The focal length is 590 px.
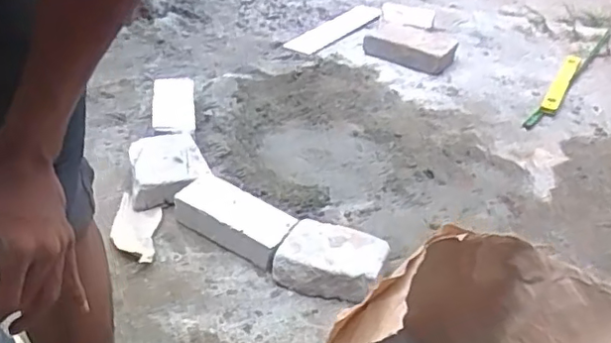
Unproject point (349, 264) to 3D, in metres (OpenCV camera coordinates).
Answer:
(0.083, 0.175, 1.115)

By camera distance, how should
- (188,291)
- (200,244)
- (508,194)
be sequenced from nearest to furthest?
(188,291) < (200,244) < (508,194)

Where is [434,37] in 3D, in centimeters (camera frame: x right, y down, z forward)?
(46.3, -48.2, 211.6)

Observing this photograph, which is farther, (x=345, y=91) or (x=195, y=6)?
(x=195, y=6)

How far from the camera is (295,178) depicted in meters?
1.46

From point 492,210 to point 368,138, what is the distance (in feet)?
1.29

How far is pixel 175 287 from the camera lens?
3.698 feet

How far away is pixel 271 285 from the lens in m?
1.14

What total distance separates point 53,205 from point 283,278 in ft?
2.32

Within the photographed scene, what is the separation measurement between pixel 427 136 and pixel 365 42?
1.916 ft

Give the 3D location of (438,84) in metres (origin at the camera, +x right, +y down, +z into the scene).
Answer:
(0.439, -0.286, 1.949)

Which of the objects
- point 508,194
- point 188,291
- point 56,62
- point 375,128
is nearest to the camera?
point 56,62

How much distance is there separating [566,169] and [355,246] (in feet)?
2.60

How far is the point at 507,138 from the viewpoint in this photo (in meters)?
1.74

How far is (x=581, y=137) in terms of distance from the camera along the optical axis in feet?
5.84

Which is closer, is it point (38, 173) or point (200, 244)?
point (38, 173)

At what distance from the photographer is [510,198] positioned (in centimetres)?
148.0

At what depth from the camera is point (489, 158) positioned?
5.278ft

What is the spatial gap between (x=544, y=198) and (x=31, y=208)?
1.30 m

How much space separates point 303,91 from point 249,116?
0.23m

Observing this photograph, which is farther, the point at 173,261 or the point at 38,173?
the point at 173,261

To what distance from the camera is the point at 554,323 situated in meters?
0.79

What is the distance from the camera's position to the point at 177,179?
1.29 meters
